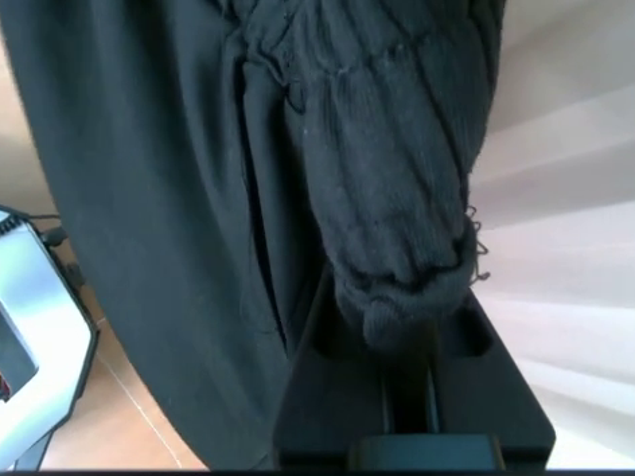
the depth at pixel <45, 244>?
79.7 cm
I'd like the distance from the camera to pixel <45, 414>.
77.2 cm
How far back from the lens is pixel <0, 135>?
97.6 cm
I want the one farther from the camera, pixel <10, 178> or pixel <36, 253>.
pixel <10, 178>
